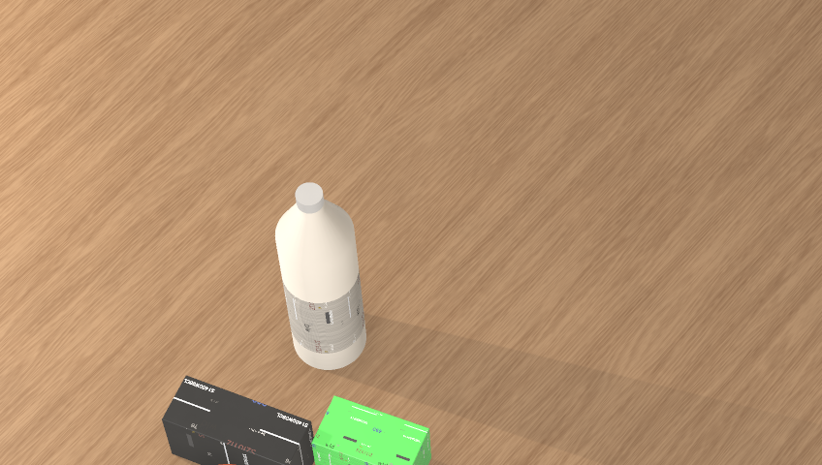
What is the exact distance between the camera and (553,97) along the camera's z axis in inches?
106.27

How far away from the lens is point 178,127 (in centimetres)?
269.7

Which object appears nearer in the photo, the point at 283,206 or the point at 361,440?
the point at 361,440

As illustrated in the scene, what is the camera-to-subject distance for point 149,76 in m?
2.743

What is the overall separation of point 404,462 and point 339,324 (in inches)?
7.21

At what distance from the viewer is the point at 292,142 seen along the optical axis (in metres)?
2.677

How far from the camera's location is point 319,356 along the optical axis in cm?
247.0

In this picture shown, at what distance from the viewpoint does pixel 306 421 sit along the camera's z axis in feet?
7.746

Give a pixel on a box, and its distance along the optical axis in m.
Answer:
[234, 429], 2.359 m

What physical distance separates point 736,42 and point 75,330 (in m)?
0.927

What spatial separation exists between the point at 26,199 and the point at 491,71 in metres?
0.617

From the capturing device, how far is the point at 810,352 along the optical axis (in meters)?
2.484

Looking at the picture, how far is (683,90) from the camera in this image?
2.697 meters

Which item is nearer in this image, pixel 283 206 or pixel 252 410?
pixel 252 410

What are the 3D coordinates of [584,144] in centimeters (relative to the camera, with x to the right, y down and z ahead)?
(22.0, -11.1, 265.7)

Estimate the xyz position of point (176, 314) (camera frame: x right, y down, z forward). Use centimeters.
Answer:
(-28.3, 9.9, 254.6)

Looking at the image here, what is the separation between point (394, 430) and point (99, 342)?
402mm
